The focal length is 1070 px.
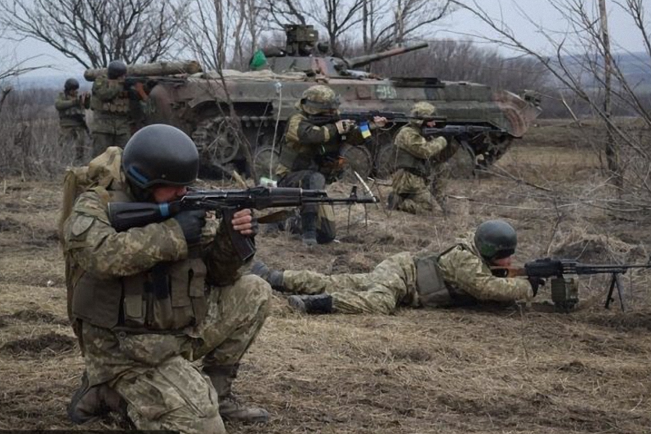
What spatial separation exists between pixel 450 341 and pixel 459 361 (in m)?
0.53

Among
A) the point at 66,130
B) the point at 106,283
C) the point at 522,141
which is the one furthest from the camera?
the point at 522,141

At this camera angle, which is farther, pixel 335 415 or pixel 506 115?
pixel 506 115

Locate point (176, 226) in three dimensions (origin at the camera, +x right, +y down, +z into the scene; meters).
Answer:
(-0.58, 0.04, 4.14)

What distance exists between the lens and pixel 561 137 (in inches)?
1009

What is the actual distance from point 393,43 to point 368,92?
28.4ft

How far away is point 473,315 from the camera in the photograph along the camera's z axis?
7060mm

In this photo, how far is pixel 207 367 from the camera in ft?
14.9

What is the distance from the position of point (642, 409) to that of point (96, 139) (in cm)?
1230

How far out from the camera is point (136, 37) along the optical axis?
2424 centimetres

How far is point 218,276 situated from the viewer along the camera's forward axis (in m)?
4.46

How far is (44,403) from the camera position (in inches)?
184

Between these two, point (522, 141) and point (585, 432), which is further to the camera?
point (522, 141)

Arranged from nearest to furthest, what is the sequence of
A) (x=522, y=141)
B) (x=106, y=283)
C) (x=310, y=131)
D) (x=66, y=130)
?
(x=106, y=283) → (x=310, y=131) → (x=66, y=130) → (x=522, y=141)

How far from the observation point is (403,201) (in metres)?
12.0

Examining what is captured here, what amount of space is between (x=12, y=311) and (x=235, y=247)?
8.60 feet

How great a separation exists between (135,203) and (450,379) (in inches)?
77.6

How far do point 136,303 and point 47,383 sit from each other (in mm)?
1043

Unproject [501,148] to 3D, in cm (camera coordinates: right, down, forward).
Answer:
(281, -109, 1717)

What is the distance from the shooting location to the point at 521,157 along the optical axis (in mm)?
20156

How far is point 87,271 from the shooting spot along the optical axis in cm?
421

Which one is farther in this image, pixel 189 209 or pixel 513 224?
pixel 513 224

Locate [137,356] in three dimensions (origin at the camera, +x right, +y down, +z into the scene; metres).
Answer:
(-0.74, 0.55, 4.21)
